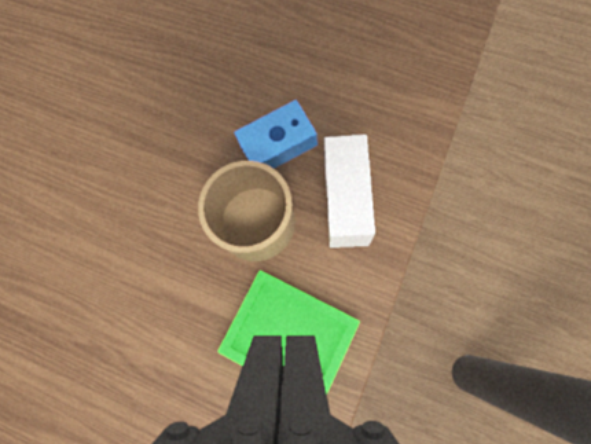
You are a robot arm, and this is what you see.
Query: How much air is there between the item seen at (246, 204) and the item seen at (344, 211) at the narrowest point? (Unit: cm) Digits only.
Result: 3.2
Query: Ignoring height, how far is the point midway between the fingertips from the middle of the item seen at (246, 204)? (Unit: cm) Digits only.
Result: 12.4
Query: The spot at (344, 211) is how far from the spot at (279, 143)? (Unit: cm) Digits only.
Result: 10.4
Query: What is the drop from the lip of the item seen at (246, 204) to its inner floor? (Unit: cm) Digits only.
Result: 6.9
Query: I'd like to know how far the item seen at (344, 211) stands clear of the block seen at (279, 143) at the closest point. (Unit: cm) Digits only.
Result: 1.9
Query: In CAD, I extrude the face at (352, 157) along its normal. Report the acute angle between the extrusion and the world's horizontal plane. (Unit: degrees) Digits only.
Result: 90
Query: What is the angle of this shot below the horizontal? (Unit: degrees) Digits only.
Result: 77
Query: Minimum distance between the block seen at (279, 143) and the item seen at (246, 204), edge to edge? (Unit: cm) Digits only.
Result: 0.8
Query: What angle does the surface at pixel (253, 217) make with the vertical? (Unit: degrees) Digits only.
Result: 90
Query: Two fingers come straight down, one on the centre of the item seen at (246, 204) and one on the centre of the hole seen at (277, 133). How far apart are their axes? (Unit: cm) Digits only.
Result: 8.6
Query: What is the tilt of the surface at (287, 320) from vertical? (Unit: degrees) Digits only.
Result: 90
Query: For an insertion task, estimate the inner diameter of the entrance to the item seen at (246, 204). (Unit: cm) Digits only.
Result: 7.3
